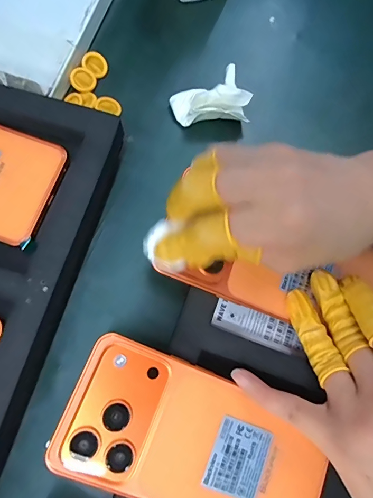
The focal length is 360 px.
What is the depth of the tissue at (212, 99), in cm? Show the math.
Edges: (181, 126), (247, 91)
Actual size ≈ 6.1 cm
Size in pixels = √((247 − 181)² + (126 − 91)²) = 75 px
Depth = focal length × actual size / size in pixels = 360 × 6.1 / 75 = 29.3 cm
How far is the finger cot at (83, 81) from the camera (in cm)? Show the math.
Edges: (69, 79), (97, 79)
Actual size ≈ 2.3 cm
Size in pixels = 97 − 69 = 28 px
Depth = focal length × actual size / size in pixels = 360 × 2.3 / 28 = 29.6 cm
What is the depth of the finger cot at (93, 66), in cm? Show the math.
Edges: (84, 55), (107, 73)
Actual size ≈ 2.5 cm
Size in pixels = √((107 − 84)² + (73 − 55)²) = 29 px
Depth = focal length × actual size / size in pixels = 360 × 2.5 / 29 = 31.0 cm
